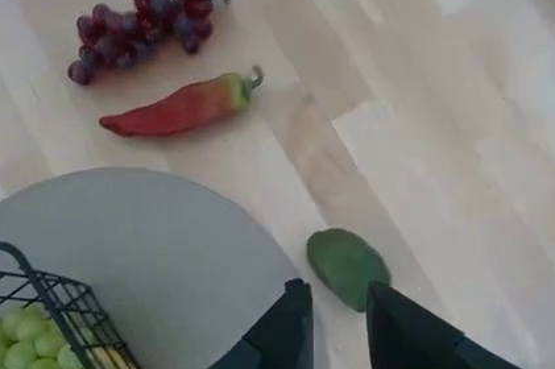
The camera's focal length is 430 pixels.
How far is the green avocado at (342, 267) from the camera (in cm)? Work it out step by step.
Physical size ≈ 4.4 cm
Opposite edges: (326, 285), (367, 242)
Size in pixels = √((367 − 326)² + (285 − 242)²) = 59 px
Distance from the camera = focal length × physical size ÷ size in pixels = 430 × 4.4 ÷ 59 = 32.1 cm
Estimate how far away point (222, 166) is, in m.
0.38
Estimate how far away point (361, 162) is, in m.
0.37
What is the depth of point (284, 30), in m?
0.39
